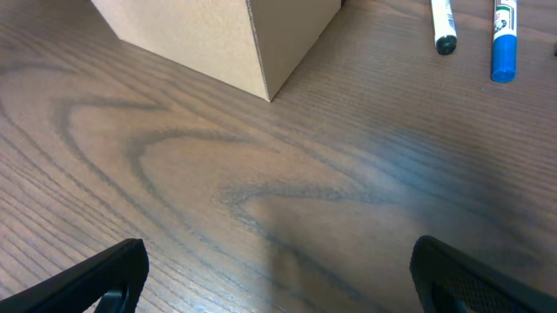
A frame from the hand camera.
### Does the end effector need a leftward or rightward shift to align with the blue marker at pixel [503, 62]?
Right

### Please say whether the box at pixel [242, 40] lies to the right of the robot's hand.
No

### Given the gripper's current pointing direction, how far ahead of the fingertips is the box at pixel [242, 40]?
13.5 centimeters

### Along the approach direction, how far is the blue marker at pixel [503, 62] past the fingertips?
15.3 centimeters

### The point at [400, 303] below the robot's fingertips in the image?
Yes

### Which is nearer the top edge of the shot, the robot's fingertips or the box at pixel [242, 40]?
The box at pixel [242, 40]

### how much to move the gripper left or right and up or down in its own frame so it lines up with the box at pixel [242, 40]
Left by 2.4 centimeters, up by 6.3 centimeters

